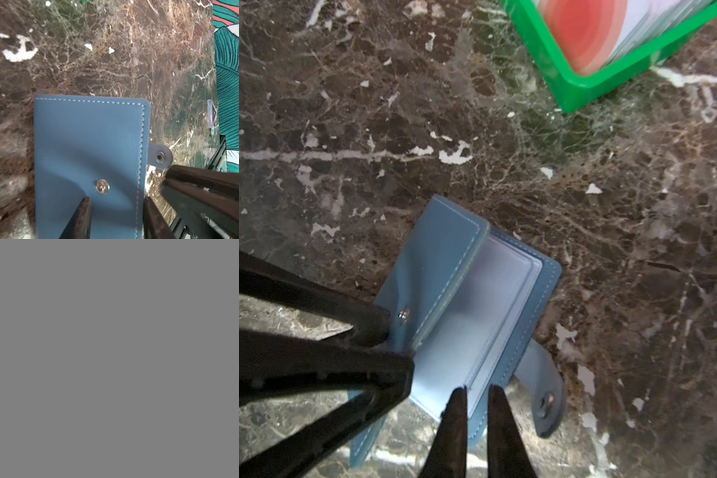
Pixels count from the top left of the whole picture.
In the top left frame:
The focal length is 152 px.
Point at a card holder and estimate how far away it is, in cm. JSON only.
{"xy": [86, 139], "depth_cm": 8.7}
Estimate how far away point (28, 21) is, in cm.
9.9
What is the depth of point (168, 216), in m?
0.238
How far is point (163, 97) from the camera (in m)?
0.227
